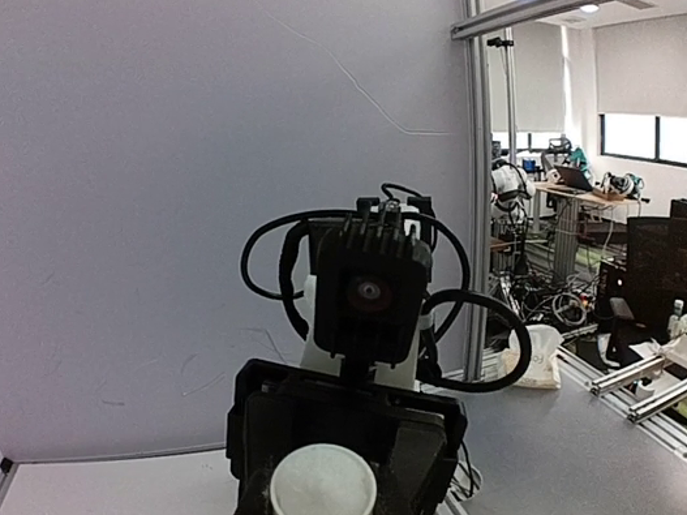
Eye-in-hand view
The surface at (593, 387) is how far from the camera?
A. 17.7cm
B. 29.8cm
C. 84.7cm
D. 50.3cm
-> C.
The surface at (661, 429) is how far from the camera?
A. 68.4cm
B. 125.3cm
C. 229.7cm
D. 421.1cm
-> A.
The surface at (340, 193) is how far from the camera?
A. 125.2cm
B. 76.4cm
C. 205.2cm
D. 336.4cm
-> B.
